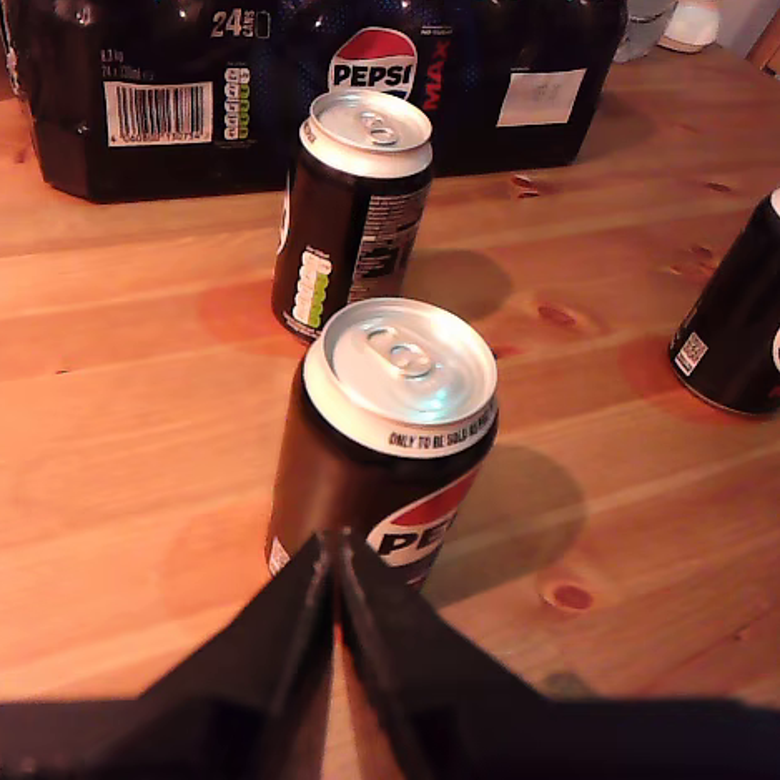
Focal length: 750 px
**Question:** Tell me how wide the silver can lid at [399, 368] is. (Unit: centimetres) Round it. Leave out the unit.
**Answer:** 6

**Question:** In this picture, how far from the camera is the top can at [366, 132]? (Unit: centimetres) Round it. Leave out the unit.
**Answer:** 32

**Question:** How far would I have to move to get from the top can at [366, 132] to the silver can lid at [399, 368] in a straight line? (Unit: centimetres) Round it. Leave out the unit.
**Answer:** 14

